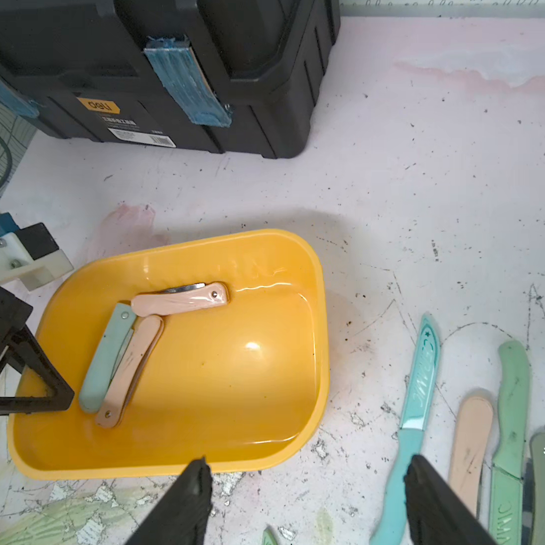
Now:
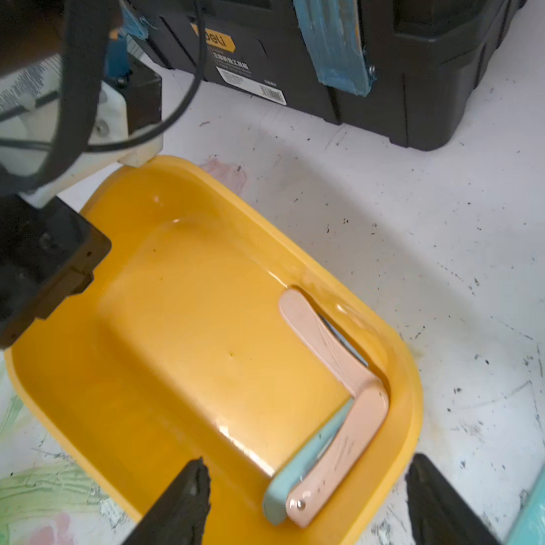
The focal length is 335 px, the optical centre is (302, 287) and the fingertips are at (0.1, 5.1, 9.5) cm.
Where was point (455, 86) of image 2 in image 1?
[290, 107]
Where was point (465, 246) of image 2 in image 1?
[333, 219]
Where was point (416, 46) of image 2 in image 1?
[248, 85]
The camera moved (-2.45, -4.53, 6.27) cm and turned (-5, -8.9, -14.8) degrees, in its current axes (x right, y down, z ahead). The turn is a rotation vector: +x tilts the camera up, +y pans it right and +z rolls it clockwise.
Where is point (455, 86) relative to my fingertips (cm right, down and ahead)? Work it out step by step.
Match in image 1: (290, 107)
Lens distortion: small, but non-square pixels can throw off triangulation
Depth by eye ≈ 22.0 cm
Right of the camera ≈ 10.1 cm
Down from the camera ≈ -12.3 cm
Offset = (right, down, depth) - fingertips = (10.1, -12.3, 22.0) - (0.1, 5.1, 9.5) = (10.0, -17.4, 12.5) cm
If I closed now, would that point be between the fingertips? no
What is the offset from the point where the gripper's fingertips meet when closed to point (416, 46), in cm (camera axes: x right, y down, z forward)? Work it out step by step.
Match in image 1: (248, 85)
Lens distortion: small, but non-square pixels can throw off triangulation
Depth by eye ≈ 18.3 cm
Right of the camera ≈ 6.3 cm
Down from the camera ≈ -12.3 cm
Offset = (right, down, depth) - fingertips = (6.3, -12.3, 18.3) - (0.1, 5.1, 9.5) = (6.2, -17.4, 8.8) cm
If I closed now, would that point be between the fingertips? no
